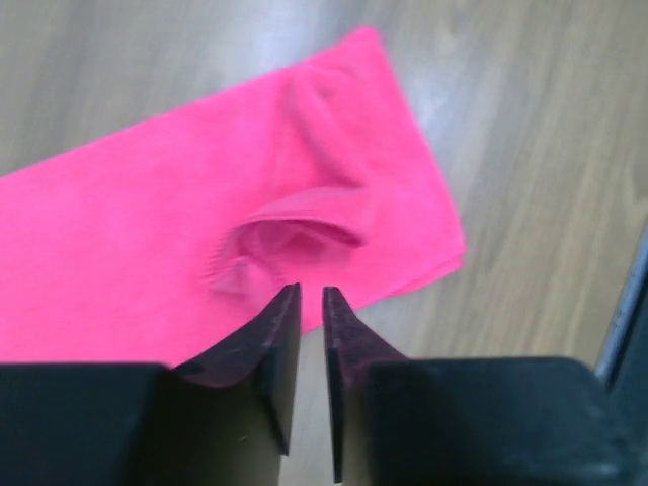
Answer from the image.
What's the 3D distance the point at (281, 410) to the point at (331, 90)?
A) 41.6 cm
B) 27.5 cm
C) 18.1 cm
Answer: C
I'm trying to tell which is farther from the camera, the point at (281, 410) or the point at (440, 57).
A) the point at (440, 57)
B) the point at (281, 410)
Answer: A
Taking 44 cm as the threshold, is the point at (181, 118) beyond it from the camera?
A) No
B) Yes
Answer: A
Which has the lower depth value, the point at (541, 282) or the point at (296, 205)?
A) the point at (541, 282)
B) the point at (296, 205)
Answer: B
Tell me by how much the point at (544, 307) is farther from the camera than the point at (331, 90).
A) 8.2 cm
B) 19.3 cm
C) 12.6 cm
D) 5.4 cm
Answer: D
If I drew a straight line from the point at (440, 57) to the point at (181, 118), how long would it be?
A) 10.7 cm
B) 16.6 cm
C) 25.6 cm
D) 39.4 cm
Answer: B
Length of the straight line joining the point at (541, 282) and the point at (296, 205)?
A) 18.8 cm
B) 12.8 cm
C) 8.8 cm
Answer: A
